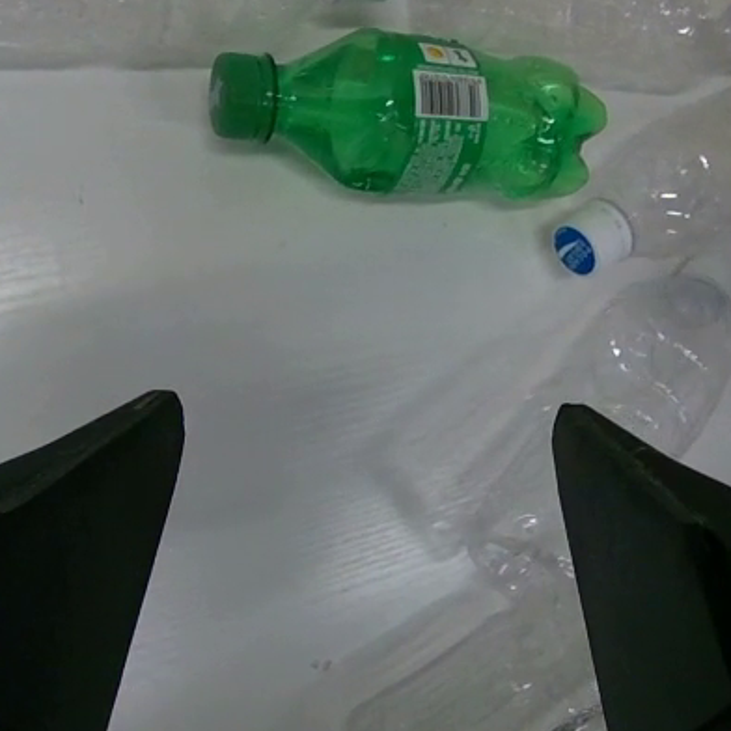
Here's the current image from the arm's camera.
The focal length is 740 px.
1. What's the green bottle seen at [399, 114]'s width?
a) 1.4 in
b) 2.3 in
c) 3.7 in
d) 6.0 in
b
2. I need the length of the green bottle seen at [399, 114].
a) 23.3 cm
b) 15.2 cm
b
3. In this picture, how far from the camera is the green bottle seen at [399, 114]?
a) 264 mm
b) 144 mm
a
